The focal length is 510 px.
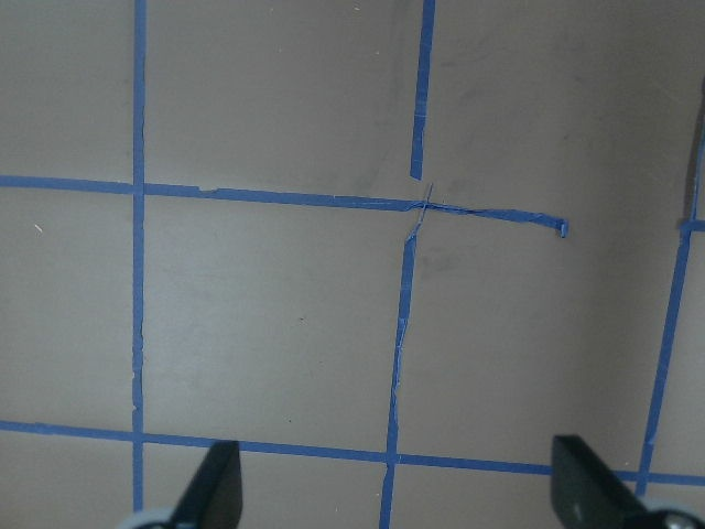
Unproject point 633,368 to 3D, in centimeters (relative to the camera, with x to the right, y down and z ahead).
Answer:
(25.5, 9.3, 46.5)

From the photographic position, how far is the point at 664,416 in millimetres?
471

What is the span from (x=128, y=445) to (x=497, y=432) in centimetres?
35.6

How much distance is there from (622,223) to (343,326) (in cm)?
26.2

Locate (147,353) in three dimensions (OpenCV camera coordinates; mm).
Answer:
(-195, 82, 481)

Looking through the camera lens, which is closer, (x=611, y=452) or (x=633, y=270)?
(x=633, y=270)

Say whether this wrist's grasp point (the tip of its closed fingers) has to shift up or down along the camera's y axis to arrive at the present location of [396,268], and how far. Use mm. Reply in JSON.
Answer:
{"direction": "up", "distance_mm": 56}

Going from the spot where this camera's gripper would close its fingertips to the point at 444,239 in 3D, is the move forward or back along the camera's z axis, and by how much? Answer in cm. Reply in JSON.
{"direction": "forward", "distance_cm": 29.2}

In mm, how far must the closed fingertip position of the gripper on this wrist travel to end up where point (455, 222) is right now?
315

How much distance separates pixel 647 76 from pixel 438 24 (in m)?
0.178

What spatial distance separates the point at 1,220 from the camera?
0.466m

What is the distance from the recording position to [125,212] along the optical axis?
0.460 meters

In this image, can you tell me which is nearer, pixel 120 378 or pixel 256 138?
pixel 256 138

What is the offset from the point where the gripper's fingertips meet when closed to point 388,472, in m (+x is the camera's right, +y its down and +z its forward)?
(0.021, 0.140, 0.331)

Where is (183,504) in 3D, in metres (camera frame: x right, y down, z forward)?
(-0.038, 0.052, 0.112)

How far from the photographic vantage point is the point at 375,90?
0.434m

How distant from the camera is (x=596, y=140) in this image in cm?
43.3

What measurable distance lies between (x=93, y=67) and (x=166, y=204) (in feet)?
0.430

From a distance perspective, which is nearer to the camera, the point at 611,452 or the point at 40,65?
the point at 40,65

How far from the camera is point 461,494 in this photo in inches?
19.39

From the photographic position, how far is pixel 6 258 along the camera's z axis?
0.471m

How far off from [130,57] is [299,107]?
0.495ft

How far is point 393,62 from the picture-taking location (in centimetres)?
42.9

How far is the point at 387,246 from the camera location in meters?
0.456

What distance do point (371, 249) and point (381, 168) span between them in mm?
72
